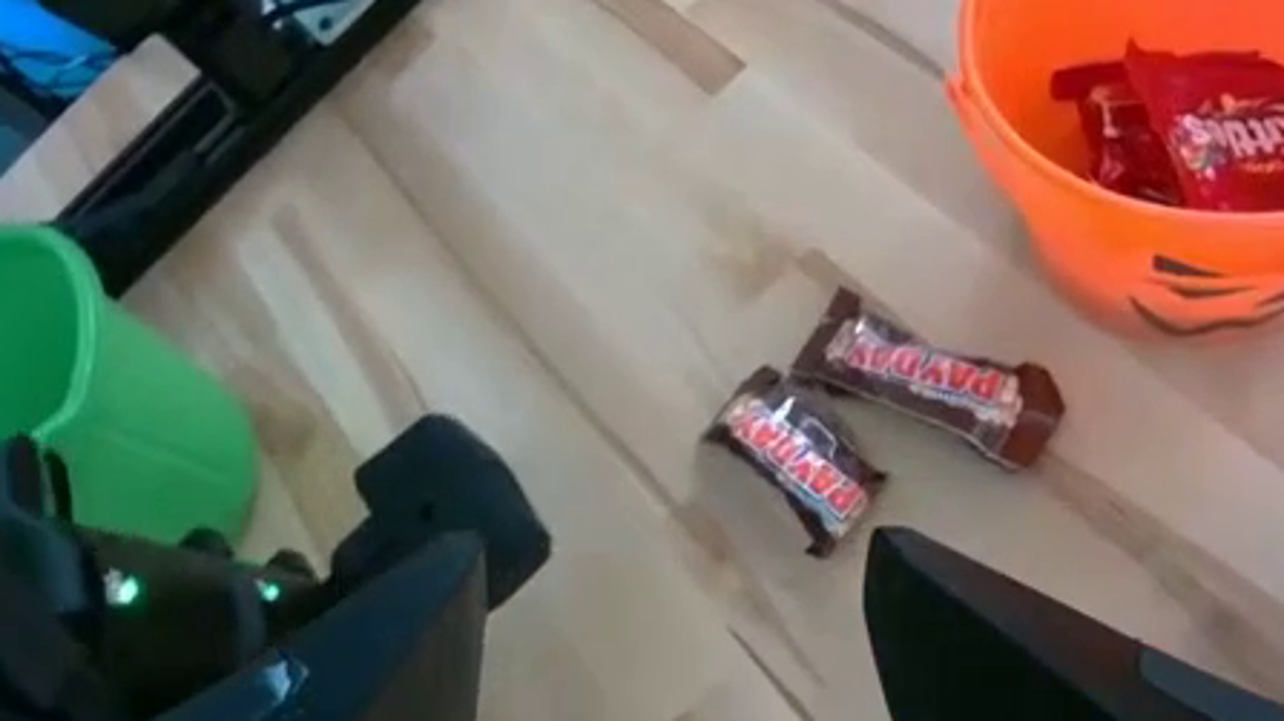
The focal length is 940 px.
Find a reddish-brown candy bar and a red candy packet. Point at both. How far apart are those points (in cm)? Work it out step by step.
Reddish-brown candy bar: at (980, 397), depth ≈ 32.7 cm
Red candy packet: at (1242, 110), depth ≈ 30.6 cm
Gap across the image ≈ 12.4 cm
Depth gap = 32.7 - 30.6 = 2.1 cm
Straight-line distance = sqrt(gap across the image^2 + depth gap^2) = sqrt(12.4^2 + 2.1^2) = 12.6 cm
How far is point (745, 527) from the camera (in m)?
0.369
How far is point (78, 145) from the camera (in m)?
0.636
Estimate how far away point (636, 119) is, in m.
0.457
